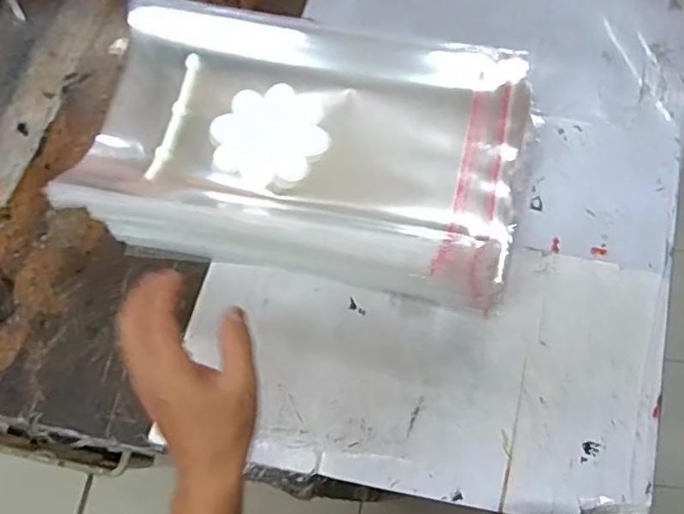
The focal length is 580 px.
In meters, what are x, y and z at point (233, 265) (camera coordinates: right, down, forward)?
(-0.104, 0.012, 0.619)

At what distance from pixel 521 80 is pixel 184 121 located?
35.0 centimetres

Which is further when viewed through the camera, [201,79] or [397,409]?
[201,79]

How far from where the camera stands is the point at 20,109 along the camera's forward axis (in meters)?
0.742

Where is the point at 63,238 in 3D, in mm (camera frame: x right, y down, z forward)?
(-277, -14, 664)

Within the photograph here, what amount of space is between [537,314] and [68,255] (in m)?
0.480

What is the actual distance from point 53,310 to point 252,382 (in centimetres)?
30.9

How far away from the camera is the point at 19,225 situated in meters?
0.676

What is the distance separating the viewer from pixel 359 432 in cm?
52.7

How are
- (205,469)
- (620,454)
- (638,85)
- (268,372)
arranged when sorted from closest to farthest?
(205,469), (620,454), (268,372), (638,85)

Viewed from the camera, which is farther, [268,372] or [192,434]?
[268,372]

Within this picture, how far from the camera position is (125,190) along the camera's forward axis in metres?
0.611

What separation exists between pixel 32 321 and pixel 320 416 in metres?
0.306

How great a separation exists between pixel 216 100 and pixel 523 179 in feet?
1.082

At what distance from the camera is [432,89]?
2.028 ft

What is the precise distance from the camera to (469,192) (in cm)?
57.1

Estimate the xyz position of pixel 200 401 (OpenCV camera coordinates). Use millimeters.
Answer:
(-90, 97, 397)

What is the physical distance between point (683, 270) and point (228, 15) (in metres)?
1.189

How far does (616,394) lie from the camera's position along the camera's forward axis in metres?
0.509

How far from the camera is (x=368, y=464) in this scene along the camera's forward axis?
0.517 metres

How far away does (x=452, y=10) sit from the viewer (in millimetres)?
723

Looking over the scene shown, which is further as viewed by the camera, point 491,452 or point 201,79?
point 201,79

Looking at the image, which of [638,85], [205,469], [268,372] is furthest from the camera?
[638,85]
